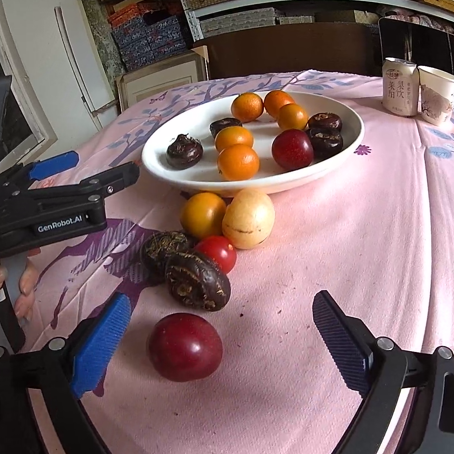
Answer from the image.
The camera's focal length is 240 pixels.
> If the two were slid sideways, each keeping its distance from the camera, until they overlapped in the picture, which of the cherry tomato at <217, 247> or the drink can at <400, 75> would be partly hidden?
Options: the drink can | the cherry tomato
the drink can
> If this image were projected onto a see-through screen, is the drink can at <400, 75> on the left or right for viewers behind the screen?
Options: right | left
left
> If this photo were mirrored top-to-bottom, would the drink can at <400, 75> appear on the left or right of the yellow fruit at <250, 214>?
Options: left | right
right
